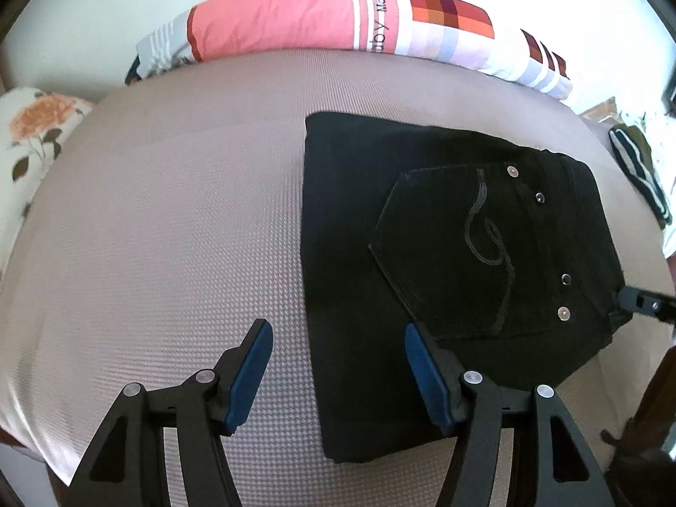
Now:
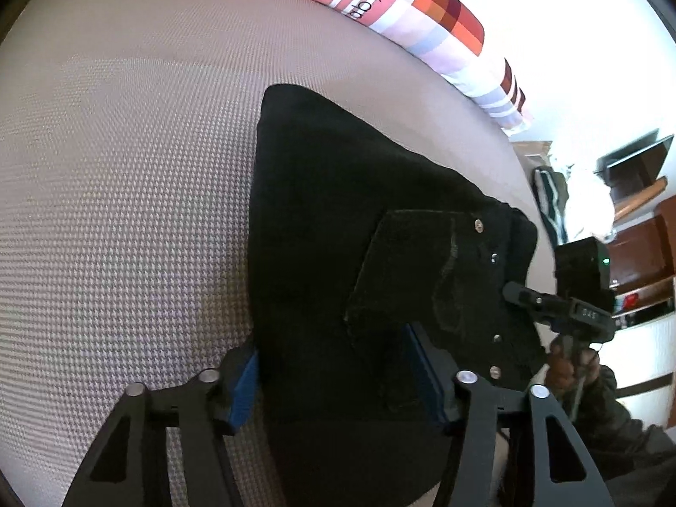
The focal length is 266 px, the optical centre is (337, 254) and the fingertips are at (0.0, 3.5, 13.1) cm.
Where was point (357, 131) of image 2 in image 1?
[372, 125]
